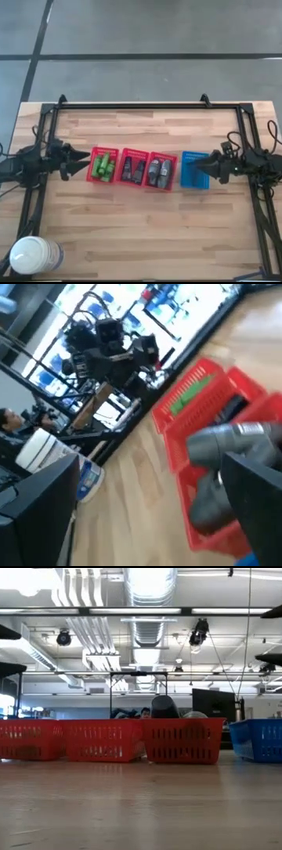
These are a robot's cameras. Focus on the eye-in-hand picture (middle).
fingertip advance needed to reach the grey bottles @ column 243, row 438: 13 centimetres
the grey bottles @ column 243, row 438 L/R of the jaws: right
